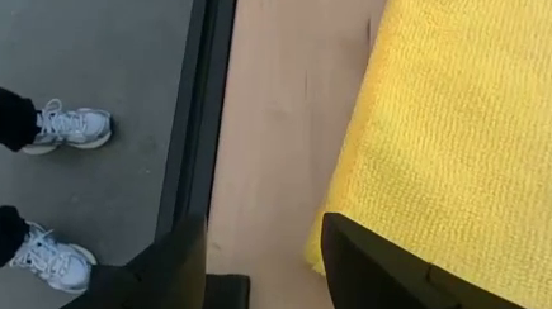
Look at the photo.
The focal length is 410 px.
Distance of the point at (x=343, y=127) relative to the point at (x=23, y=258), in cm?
81.5 cm.
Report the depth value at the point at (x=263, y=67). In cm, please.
17.1 cm.
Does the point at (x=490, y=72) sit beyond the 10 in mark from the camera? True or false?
False.
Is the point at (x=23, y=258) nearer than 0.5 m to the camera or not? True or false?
False.
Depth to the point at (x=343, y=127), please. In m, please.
0.160 m.
